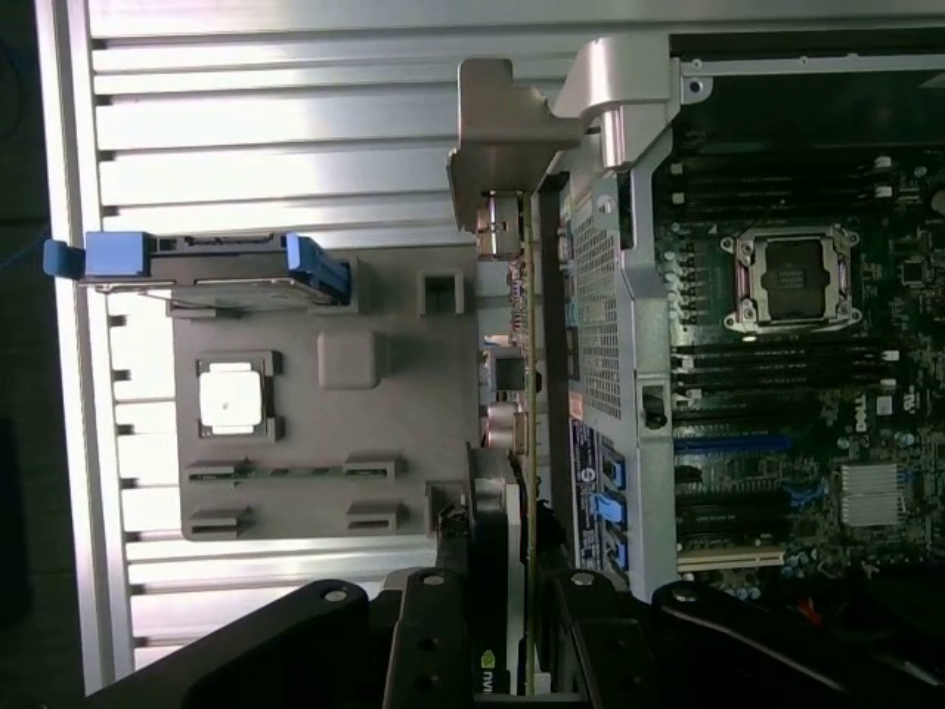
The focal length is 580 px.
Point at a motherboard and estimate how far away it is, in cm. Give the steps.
Position in the image: (802, 262)
Edges: (799, 156), (810, 577)
Size in pixels = sqrt((810 - 799)**2 + (577 - 156)**2) = 421 px
Physical size ~ 30.5 cm
Depth = focal length * physical size / size in pixels = 580 * 30.5 / 421 = 42.0 cm
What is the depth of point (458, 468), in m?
0.429
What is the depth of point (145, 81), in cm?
42.2
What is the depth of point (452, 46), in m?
0.424
